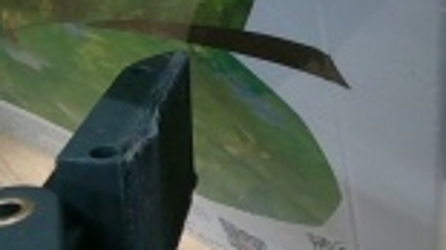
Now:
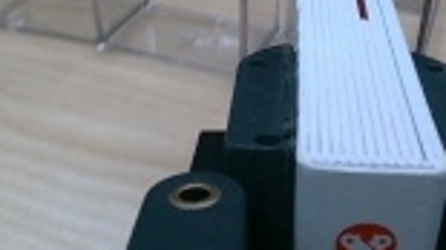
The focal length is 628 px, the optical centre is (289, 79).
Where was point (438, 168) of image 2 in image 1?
moved
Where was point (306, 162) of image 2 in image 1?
moved
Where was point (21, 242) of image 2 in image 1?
hidden
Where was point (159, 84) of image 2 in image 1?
out of view
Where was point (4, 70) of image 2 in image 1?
out of view
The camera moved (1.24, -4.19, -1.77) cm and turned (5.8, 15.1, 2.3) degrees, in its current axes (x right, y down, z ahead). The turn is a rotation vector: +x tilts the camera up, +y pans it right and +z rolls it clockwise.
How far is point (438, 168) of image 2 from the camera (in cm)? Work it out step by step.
Match in image 1: it moved, so can't triangulate
Estimated depth ≈ 7.0 cm
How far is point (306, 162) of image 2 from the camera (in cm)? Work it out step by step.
Match in image 1: it moved, so can't triangulate
Estimated depth ≈ 7.0 cm
